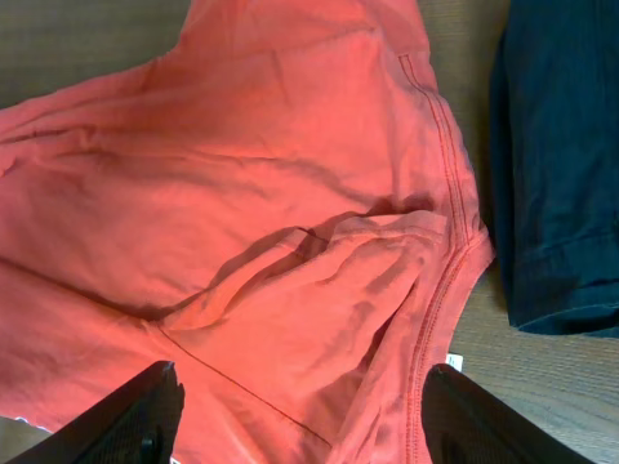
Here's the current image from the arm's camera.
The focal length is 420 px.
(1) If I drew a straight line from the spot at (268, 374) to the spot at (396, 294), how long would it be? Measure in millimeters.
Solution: ~111 mm
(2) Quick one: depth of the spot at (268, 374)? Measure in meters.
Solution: ~0.309 m
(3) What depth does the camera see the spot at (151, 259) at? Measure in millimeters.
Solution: ~346 mm
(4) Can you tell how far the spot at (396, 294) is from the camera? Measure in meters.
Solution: ~0.289 m
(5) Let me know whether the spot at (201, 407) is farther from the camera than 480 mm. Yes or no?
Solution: no
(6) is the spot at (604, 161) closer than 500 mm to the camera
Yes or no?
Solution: yes
